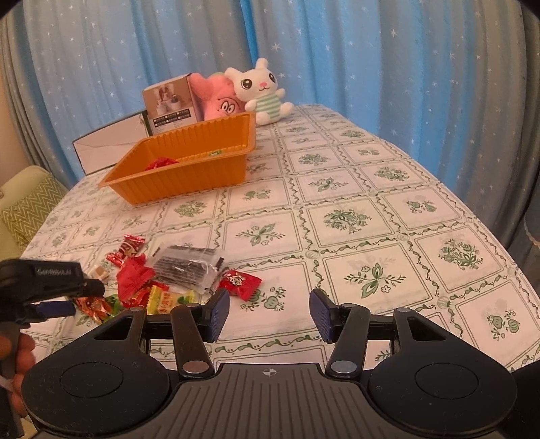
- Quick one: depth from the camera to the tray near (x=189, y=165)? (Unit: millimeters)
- about 344 mm
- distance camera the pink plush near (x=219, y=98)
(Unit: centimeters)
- about 60.0 cm
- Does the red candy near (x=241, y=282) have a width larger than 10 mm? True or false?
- true
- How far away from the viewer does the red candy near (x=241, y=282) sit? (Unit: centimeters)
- about 22.0 cm
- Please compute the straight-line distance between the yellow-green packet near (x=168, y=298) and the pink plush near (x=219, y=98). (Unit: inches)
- about 22.6 in
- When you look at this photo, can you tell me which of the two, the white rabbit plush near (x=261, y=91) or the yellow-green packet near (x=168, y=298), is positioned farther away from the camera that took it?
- the white rabbit plush
